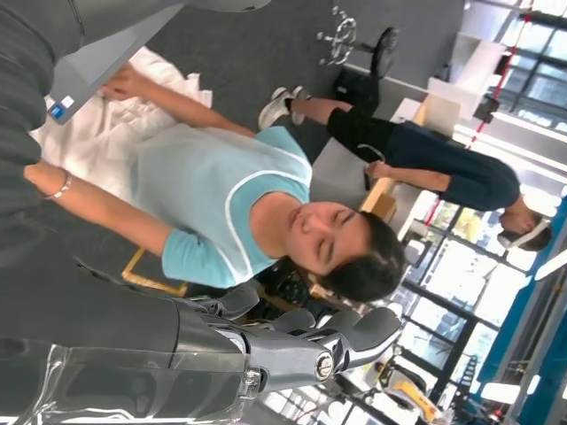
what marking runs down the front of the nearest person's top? a curved white stripe
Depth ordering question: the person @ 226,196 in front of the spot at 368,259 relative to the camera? No
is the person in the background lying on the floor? No, they're standing.
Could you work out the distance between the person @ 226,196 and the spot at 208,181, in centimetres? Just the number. 5.9
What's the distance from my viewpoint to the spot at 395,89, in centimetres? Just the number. 324.2
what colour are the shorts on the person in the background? The shorts are black.
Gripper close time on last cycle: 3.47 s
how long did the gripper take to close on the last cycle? 3.47 s
